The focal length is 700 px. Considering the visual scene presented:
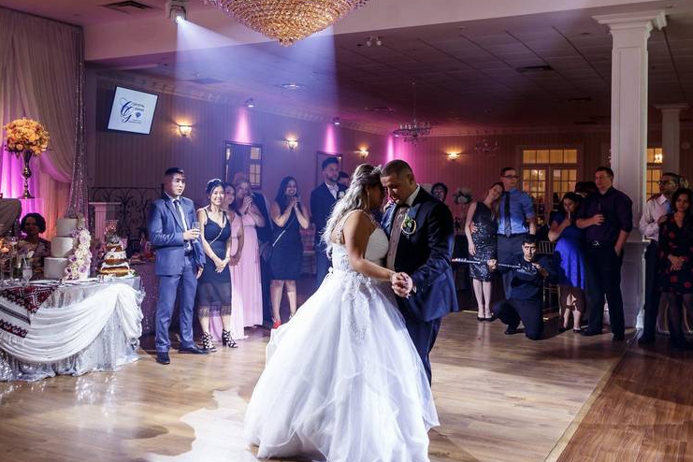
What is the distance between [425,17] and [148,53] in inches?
158

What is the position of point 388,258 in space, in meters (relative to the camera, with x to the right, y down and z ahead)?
(0.24, 0.16, 3.97)

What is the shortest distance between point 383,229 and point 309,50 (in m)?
6.30

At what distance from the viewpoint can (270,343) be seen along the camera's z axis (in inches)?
158

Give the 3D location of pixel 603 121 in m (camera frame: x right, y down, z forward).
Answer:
(6.55, -2.80, 17.55)

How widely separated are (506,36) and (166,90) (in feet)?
21.6

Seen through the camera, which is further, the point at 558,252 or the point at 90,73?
the point at 90,73

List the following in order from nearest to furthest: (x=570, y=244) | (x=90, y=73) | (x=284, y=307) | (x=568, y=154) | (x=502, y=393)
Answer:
(x=502, y=393)
(x=570, y=244)
(x=284, y=307)
(x=90, y=73)
(x=568, y=154)

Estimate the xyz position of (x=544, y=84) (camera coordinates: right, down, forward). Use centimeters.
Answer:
(353, -261, 1230)

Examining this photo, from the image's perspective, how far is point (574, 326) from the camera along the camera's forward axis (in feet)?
23.8

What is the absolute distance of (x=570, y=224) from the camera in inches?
284

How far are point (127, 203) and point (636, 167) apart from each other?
8.20 meters

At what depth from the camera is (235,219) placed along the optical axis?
21.9 ft

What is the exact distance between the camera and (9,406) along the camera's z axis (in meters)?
4.66

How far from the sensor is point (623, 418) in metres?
4.39

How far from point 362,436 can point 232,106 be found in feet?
38.0

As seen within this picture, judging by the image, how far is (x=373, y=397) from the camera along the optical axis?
3485 mm

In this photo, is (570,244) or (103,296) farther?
(570,244)

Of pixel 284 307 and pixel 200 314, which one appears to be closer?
pixel 200 314

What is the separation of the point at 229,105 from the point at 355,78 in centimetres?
342

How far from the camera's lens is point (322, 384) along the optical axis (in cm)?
358

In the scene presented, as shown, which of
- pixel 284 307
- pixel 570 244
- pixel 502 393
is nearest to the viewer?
pixel 502 393

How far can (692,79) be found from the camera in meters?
11.4
